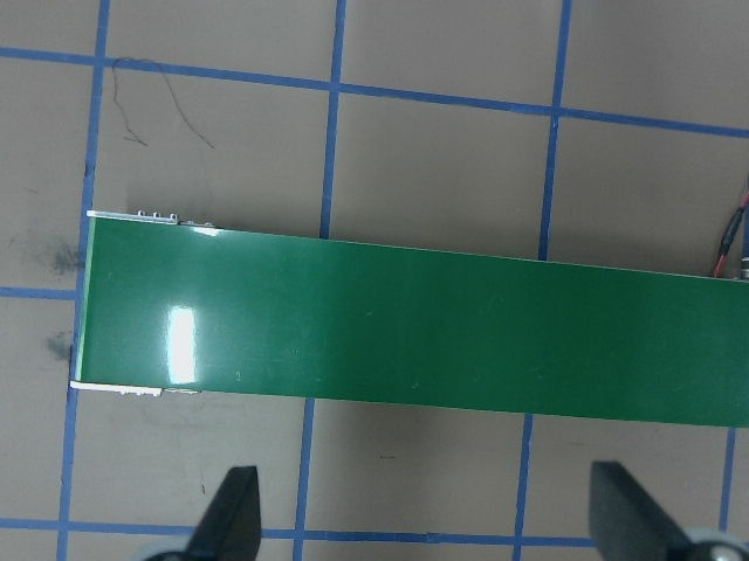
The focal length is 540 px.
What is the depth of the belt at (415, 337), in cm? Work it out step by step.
Real span ~ 14.5 cm
Opposite edges: (411, 403), (422, 250)
Apparent span = sqrt((422 - 411)**2 + (403 - 250)**2) = 153 px
Distance = focal length * real span / apparent span = 540 * 14.5 / 153 = 51.2 cm
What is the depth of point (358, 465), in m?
0.581
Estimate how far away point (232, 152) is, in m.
0.567
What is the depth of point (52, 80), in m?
0.549
